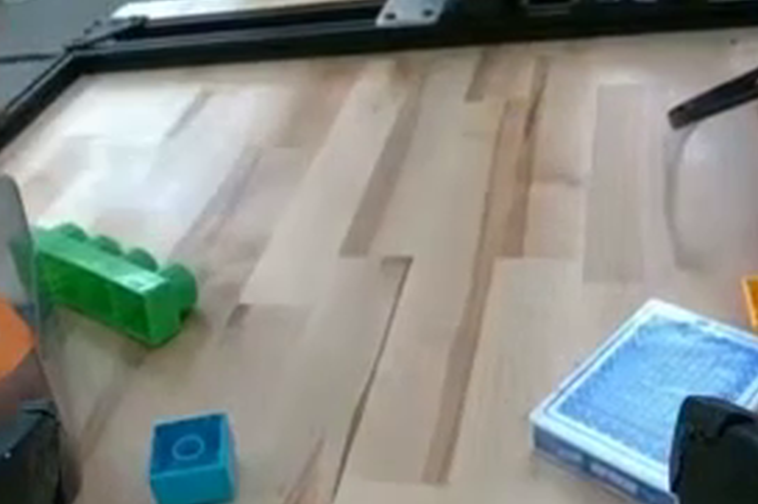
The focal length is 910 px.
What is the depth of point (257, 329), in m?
0.46
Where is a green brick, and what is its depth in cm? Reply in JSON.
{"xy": [107, 282], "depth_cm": 47.2}
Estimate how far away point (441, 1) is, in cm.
71.2
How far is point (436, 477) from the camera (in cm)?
36.1
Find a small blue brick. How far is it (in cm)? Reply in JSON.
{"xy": [193, 441], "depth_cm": 37.3}
